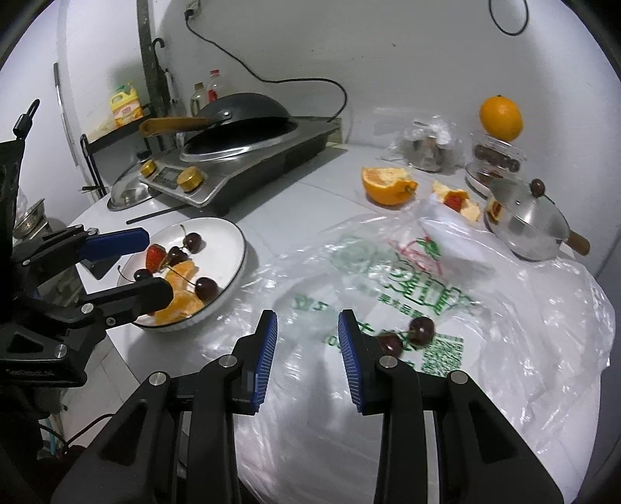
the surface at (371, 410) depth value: 6.5 centimeters.
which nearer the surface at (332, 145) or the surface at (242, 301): The surface at (242, 301).
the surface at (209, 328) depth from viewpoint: 22.3 centimeters.
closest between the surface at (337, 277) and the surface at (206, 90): The surface at (337, 277).
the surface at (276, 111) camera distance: 50.8 centimeters.
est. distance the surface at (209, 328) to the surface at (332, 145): 57.6 centimeters.
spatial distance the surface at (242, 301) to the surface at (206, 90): 76.3 centimeters.
